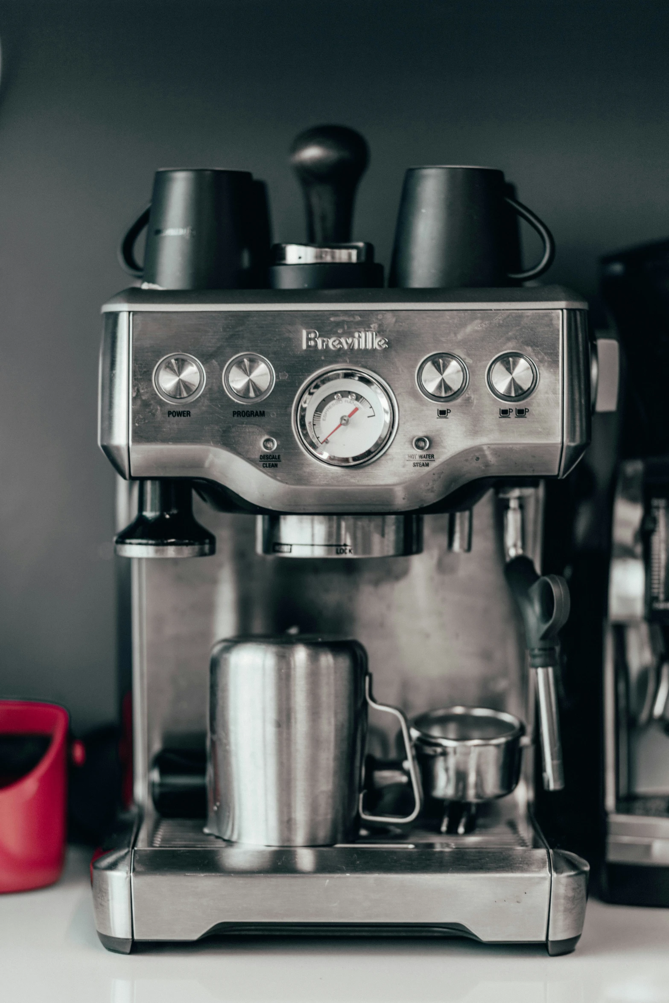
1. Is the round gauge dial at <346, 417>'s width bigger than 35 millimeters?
yes
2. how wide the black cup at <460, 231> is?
about 84 millimeters
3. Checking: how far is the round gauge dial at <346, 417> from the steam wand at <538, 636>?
about 152 millimeters
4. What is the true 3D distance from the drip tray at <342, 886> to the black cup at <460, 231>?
about 349 millimeters
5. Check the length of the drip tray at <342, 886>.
about 252 millimeters
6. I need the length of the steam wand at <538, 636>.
about 154 millimeters
